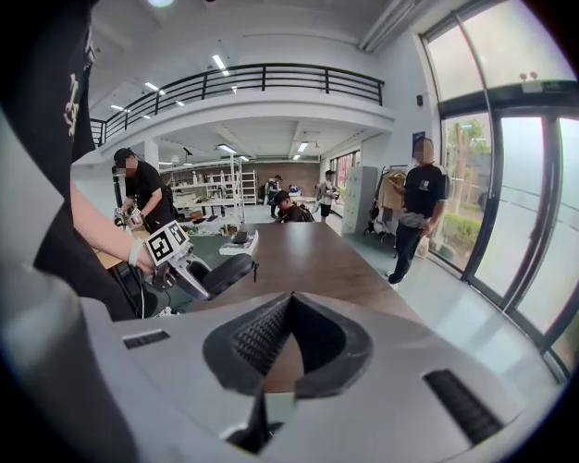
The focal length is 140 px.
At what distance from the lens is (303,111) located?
2076 mm

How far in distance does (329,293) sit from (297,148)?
513.9 centimetres

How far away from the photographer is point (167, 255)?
0.231 m

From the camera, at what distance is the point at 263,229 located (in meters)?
1.156

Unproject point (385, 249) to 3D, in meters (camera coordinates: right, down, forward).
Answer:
(1.843, 0.367, 2.380)

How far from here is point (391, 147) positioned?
2.281 meters

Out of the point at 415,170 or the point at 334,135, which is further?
the point at 334,135

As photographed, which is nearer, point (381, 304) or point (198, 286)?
point (198, 286)

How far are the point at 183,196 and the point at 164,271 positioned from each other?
3.457 m

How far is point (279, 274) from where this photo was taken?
0.619 m

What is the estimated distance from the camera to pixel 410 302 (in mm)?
1210

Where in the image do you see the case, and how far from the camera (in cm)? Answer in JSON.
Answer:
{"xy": [224, 273], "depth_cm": 30.4}

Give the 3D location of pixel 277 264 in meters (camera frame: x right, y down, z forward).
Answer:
(-0.063, 0.167, 0.692)

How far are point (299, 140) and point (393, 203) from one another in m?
3.526

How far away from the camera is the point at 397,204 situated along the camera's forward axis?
7.366 ft

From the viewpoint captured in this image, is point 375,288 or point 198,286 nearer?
point 198,286

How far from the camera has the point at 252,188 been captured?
5.071m

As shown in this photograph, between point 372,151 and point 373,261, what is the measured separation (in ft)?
9.312
